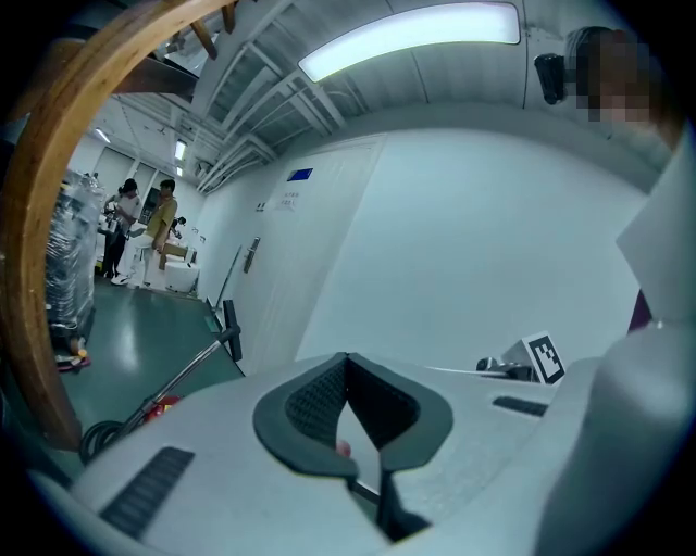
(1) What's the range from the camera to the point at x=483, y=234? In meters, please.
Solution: 0.578 m
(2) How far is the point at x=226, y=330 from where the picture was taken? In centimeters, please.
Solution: 56.1 cm
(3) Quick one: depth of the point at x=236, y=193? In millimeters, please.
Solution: 2301 mm
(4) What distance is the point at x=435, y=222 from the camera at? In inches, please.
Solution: 27.4 in
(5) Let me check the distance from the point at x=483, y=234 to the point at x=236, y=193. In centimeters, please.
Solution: 324.3 cm
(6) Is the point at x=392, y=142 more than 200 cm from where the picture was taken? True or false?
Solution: false
